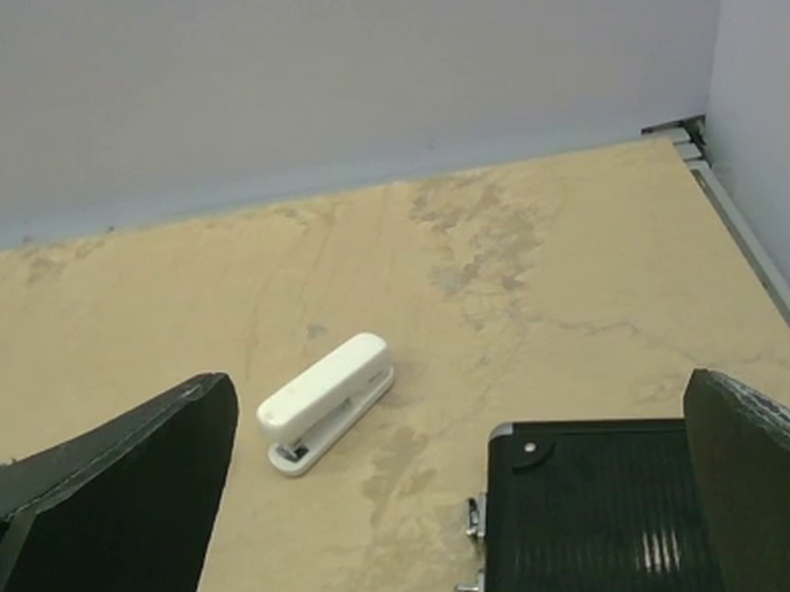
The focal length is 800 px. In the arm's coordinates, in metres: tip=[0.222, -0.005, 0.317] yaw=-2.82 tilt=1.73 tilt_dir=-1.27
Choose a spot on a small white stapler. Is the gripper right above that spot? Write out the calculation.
Small white stapler: at (323, 401)
Where the gripper would land: below the image
Offset right in the image ≈ -0.119 m
Offset up in the image ≈ 0.231 m
Image right, in the arm's axes = (cos(yaw), sin(yaw)) = (cos(-2.82), sin(-2.82)) = (-0.949, -0.316)
Image up, in the arm's axes = (-sin(yaw), cos(yaw)) = (0.316, -0.949)
Move = offset right × image right + offset up × image up = -0.119 × (-0.949, -0.316) + 0.231 × (0.316, -0.949) = (0.186, -0.182) m
New position = tip + move = (0.222, -0.005) + (0.186, -0.182) = (0.408, -0.187) m
Distance to move = √(0.186² + (-0.182)²) = 0.260 m
Lined up (within 0.02 m)? 0.260 ≥ 0.02, so no
